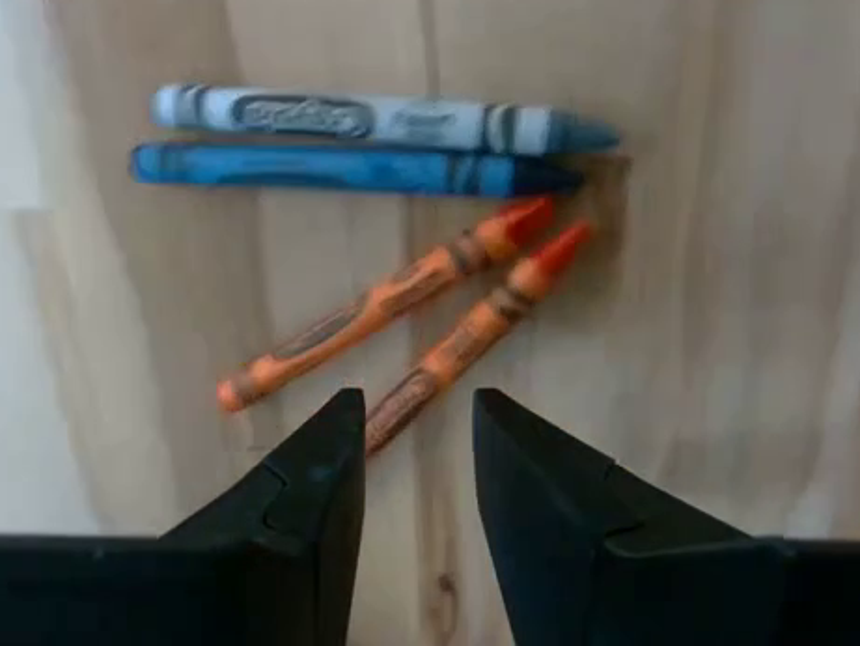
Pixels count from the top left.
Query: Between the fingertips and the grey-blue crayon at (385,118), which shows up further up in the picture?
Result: the grey-blue crayon at (385,118)
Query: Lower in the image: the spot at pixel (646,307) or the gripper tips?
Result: the gripper tips
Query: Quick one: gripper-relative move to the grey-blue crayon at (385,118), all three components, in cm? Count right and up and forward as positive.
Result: -0.7, 5.1, 2.3
